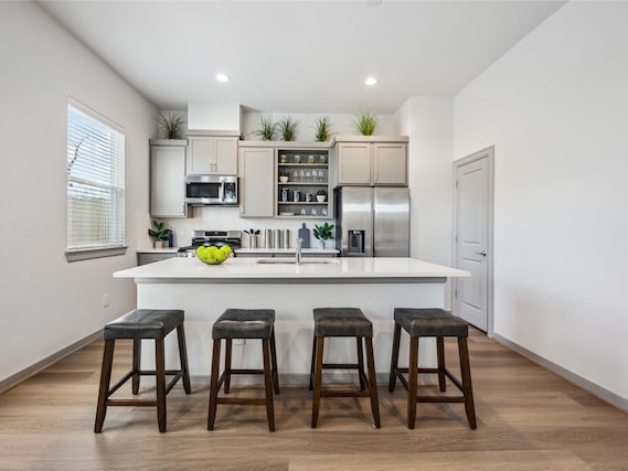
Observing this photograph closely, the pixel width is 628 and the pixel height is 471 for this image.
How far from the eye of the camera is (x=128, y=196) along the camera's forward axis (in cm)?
392

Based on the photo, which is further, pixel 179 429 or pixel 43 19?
pixel 43 19

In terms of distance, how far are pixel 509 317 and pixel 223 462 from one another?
9.80 ft

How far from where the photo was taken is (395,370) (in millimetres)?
2244

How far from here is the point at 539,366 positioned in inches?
112

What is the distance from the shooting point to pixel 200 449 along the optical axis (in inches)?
66.2

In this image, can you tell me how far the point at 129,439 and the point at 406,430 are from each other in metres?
1.57

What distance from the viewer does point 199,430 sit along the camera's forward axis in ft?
6.01

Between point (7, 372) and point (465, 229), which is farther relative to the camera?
point (465, 229)

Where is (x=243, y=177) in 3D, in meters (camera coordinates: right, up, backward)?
(-1.04, 0.85, -4.63)

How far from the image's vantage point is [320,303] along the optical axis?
7.82 feet

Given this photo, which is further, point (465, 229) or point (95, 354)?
point (465, 229)

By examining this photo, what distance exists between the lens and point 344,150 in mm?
4419

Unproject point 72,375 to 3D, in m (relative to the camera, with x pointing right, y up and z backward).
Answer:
(-1.93, -1.12, -2.47)

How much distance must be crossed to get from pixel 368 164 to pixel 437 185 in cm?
98

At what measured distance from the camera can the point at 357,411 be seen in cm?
204

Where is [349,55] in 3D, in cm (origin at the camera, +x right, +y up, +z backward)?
(35, 184, -329)

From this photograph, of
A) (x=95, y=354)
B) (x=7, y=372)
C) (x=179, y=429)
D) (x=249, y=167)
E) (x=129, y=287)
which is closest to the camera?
(x=179, y=429)

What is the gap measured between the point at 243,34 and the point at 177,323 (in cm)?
256

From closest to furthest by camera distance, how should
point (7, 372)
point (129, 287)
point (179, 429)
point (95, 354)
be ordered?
point (179, 429)
point (7, 372)
point (95, 354)
point (129, 287)

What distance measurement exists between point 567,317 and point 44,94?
182 inches

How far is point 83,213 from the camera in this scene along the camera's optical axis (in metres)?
3.12

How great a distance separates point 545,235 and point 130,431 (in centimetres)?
340
